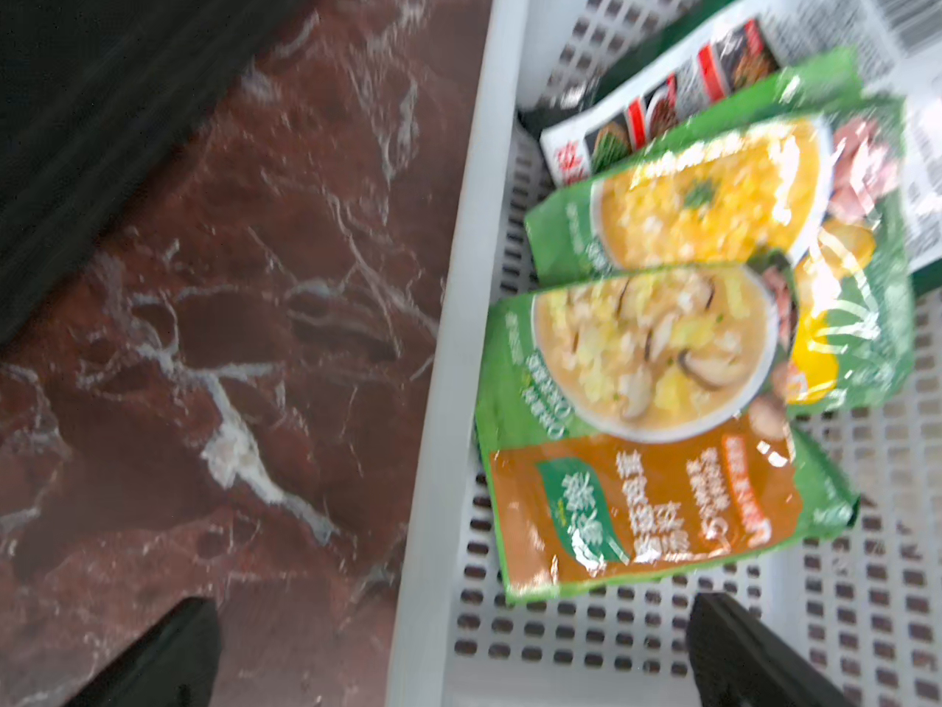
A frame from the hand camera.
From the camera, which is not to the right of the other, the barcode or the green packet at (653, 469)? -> the green packet
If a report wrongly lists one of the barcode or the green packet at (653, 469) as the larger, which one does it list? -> the barcode
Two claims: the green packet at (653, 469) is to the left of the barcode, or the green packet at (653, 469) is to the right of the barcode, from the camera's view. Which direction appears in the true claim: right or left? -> left
